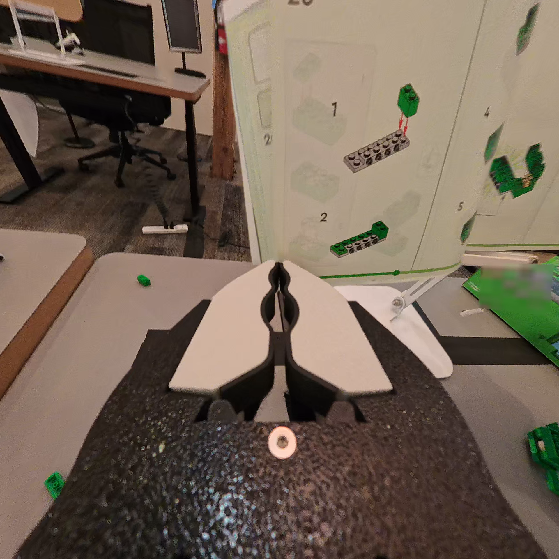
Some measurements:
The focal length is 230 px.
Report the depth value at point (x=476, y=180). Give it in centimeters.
14.2 centimeters
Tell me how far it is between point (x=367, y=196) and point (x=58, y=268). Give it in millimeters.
360 millimeters
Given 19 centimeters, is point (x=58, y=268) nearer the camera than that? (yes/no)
no
